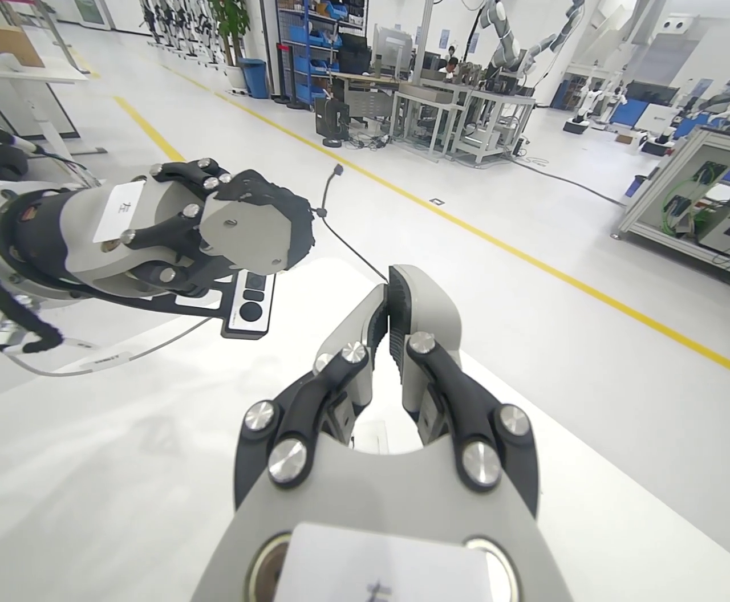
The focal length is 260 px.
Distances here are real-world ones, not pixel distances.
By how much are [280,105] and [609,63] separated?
5849 mm

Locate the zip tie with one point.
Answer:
[356,251]

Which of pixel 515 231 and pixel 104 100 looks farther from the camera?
pixel 104 100

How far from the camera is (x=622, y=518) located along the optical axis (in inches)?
11.68

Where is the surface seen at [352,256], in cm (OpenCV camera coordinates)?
(-23.7, -16.8, 173.5)

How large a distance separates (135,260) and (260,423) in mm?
124

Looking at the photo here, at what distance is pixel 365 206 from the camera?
2.264m

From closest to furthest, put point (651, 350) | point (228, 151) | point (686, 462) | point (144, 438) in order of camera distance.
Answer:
point (144, 438) → point (686, 462) → point (651, 350) → point (228, 151)

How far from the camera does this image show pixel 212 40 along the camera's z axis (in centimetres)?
469.9

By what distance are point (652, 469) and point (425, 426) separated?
159.8 centimetres

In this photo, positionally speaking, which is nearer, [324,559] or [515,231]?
[324,559]

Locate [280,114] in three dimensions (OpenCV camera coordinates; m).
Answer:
(-1.687, -2.658, 4.028)

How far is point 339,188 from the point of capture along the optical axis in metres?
2.448

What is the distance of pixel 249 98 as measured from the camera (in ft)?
14.440

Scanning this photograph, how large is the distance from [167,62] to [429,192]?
6088mm

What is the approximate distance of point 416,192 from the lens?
2.606 metres

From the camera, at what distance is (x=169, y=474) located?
0.267m

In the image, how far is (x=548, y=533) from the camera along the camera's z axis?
279 mm
